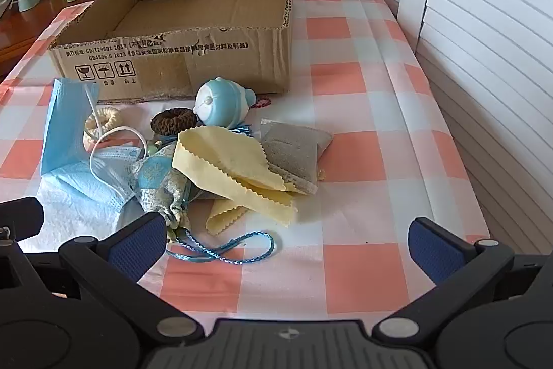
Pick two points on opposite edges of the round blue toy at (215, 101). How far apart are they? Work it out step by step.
True span ≈ 4.6 cm
Edge pixels: (197, 93), (245, 115)
Apparent span = √((245 − 197)² + (115 − 93)²) = 53 px
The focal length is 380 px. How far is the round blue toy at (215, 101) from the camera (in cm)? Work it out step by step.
Depth = focal length × true span ÷ apparent span = 380 × 4.6 ÷ 53 = 33.0 cm
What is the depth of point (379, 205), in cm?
27.6
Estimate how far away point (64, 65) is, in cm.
33.3
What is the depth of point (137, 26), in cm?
46.7
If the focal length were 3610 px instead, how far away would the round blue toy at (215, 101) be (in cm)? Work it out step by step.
Depth = focal length × true span ÷ apparent span = 3610 × 4.6 ÷ 53 = 313.3 cm
